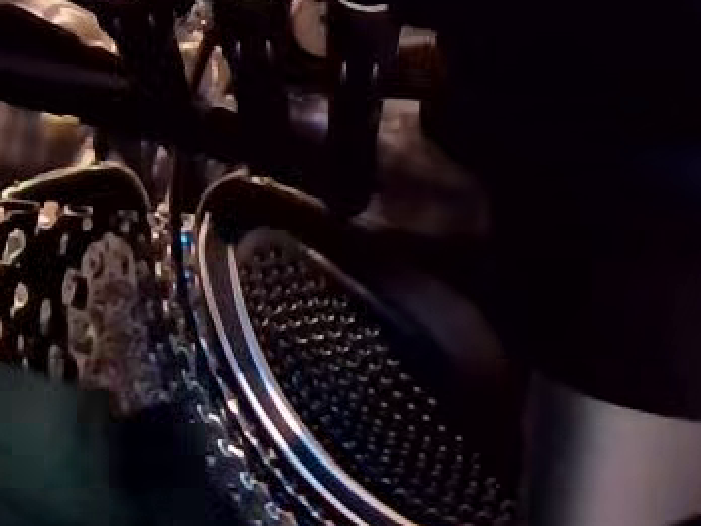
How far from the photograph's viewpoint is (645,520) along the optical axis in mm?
86

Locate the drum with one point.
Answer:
(349, 398)

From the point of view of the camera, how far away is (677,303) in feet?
0.21

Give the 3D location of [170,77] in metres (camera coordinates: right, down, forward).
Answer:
(-0.034, -0.035, 0.115)

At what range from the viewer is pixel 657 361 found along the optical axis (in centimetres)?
6.9

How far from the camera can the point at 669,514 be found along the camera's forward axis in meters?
0.08

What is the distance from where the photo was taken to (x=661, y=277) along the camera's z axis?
0.06 metres

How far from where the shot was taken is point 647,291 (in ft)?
0.21

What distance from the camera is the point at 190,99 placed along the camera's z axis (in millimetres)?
127

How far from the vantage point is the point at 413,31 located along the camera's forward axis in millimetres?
94

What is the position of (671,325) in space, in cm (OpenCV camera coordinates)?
(3.5, 0.7, 6.5)
